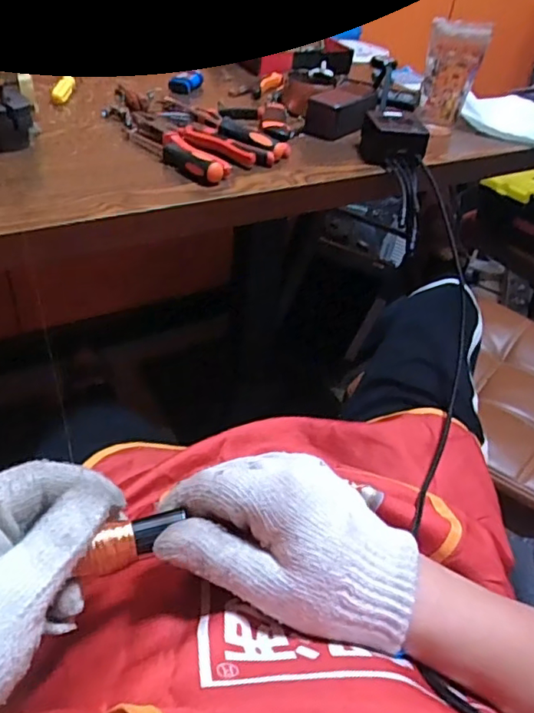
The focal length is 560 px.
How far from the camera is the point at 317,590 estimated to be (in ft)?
0.92

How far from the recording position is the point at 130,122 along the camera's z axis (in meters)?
0.75

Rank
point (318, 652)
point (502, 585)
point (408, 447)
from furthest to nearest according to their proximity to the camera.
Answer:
point (408, 447) > point (502, 585) > point (318, 652)

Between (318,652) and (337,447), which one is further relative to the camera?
(337,447)

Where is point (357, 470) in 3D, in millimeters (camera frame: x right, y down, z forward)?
(87, 110, 548)

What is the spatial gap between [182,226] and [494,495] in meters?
0.78

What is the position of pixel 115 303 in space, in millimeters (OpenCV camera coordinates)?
(-322, -113, 1200)

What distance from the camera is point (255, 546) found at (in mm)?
295

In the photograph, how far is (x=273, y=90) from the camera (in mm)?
904

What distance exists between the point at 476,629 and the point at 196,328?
1008 millimetres

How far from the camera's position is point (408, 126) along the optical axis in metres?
0.72

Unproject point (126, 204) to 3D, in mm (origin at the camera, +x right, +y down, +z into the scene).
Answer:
(-149, -162, 602)

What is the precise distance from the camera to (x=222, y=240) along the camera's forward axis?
1129 millimetres

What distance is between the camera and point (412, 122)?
742 millimetres

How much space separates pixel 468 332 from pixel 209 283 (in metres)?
0.55

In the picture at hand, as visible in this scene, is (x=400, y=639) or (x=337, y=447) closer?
(x=400, y=639)

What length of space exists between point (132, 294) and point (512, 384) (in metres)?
0.76

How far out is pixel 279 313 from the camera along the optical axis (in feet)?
4.30

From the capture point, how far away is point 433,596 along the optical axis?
0.991 ft

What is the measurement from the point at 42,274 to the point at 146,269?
20.5 cm

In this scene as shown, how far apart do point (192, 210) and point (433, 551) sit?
32.32 inches

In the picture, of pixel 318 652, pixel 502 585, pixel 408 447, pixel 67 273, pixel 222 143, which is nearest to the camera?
pixel 318 652

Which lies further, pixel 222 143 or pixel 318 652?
pixel 222 143
